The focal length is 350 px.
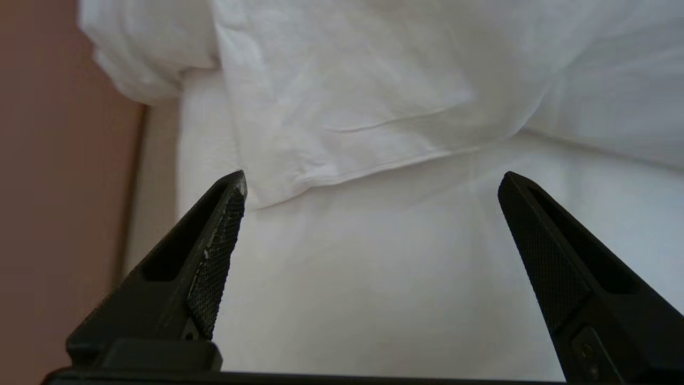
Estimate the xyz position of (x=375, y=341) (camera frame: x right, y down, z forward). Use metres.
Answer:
(0.013, 0.057, 0.136)

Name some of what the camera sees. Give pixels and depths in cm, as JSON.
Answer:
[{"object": "duvet", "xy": [347, 96], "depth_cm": 14.1}]

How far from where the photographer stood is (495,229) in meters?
0.136

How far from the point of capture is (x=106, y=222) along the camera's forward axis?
1160mm

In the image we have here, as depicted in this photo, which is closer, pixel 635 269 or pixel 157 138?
pixel 635 269

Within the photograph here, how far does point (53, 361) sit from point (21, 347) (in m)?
0.073

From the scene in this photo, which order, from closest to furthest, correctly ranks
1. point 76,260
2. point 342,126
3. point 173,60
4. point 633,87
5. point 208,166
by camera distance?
point 633,87 < point 342,126 < point 208,166 < point 173,60 < point 76,260

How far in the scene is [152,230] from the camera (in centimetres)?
121.8

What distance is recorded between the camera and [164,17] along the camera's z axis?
0.892ft

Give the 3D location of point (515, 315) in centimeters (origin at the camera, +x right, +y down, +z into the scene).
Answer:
(6.1, 4.2, 12.2)

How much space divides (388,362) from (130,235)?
4.449 feet

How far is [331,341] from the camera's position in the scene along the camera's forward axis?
14.4 centimetres

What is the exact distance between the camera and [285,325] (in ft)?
0.512

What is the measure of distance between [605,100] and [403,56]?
0.068 meters

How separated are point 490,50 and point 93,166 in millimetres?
1472

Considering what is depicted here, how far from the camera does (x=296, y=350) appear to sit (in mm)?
148

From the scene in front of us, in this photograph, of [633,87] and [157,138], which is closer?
[633,87]

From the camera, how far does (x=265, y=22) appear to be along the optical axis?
15.3 centimetres
